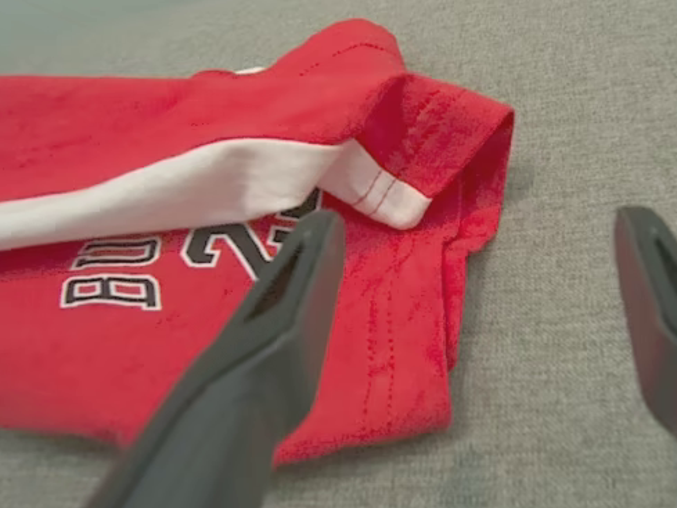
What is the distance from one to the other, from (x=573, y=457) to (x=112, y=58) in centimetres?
32.0

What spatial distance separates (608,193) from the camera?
0.18 m

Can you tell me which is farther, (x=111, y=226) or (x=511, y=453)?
(x=111, y=226)

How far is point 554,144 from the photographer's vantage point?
0.653 ft

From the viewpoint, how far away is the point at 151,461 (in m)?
0.07

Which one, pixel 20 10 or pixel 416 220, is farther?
pixel 20 10

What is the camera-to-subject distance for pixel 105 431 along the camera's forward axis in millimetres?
167

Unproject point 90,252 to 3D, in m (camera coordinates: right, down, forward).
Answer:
(-0.064, -0.001, 0.194)

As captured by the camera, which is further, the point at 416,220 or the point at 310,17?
the point at 310,17

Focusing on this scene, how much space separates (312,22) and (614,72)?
16.0 centimetres

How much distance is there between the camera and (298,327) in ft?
0.29

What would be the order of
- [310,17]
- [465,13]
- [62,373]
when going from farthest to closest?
1. [310,17]
2. [465,13]
3. [62,373]

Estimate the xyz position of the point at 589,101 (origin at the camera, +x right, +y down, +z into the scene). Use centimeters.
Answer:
(8.0, -4.8, 20.6)

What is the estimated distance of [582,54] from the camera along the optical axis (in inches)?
8.86

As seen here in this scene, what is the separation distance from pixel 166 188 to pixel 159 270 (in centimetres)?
2.1

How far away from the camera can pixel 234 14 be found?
0.37 meters

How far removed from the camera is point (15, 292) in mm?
191

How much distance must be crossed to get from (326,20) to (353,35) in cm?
9.1

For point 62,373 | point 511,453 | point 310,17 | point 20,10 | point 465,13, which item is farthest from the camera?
point 20,10

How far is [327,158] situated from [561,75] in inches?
3.83

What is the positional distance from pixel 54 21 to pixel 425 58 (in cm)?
69.3

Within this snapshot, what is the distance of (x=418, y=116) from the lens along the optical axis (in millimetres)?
180

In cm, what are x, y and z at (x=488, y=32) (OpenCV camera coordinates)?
(5.8, -8.6, 25.6)
